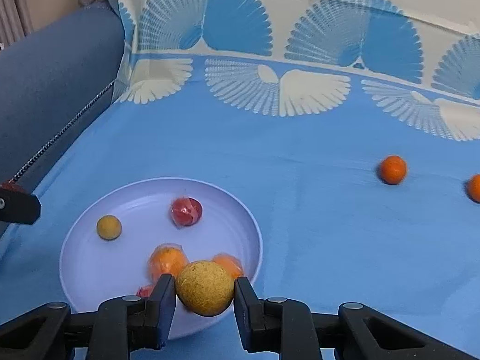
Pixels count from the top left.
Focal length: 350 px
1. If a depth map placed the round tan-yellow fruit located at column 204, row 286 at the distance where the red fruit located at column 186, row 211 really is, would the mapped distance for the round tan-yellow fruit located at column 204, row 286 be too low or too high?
Too high.
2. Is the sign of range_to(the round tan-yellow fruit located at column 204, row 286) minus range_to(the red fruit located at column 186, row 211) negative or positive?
Negative.
